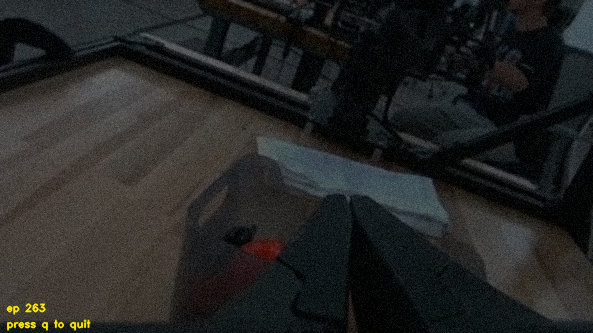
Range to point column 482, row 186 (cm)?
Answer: 76.9 centimeters
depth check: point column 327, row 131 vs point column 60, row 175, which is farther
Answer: point column 327, row 131
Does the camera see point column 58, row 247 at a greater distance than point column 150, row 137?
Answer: no
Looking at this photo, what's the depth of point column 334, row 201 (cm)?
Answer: 10.3 centimeters
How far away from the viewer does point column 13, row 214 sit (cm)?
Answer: 37.2 centimeters
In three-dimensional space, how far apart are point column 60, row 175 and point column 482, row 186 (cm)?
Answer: 58.5 centimeters
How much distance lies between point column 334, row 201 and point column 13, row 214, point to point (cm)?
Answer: 34.3 centimeters
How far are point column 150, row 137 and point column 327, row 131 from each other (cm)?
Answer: 28.0 centimeters
